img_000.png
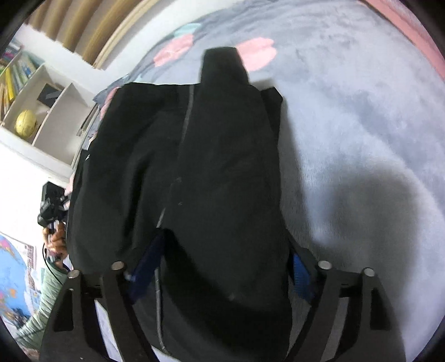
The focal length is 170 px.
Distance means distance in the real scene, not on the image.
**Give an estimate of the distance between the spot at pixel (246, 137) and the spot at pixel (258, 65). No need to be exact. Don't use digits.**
Seventeen centimetres.

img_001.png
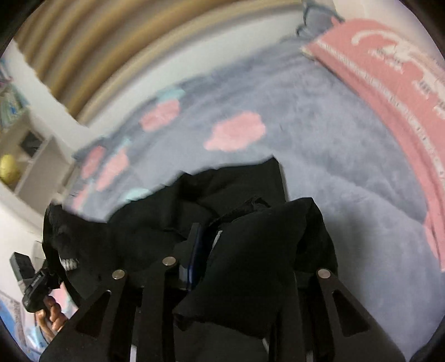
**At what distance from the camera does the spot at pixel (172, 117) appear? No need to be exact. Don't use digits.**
Fifty-nine centimetres.

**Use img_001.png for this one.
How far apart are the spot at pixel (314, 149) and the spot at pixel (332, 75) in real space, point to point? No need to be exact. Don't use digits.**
Twenty-nine centimetres.

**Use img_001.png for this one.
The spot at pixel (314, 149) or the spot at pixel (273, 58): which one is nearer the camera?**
The spot at pixel (314, 149).

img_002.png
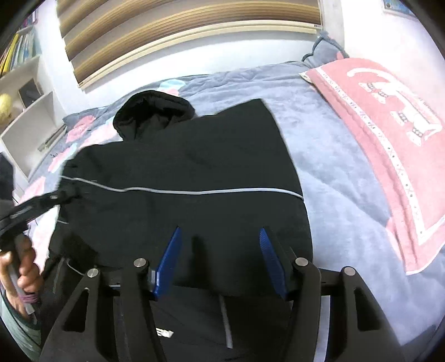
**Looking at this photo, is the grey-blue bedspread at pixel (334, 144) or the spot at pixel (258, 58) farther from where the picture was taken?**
The spot at pixel (258, 58).

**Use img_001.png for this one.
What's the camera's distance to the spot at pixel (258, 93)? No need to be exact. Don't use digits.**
Forty-three centimetres.

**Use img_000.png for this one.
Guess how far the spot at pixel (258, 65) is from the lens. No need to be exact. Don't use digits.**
Twenty centimetres.

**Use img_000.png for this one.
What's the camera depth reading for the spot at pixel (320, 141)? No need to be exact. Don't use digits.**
Twelve centimetres.

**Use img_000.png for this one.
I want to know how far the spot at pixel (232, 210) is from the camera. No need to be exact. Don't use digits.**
Nine centimetres.

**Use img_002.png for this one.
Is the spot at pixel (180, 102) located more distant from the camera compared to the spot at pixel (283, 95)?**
No.

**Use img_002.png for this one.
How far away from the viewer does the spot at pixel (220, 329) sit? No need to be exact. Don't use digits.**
Fourteen centimetres.

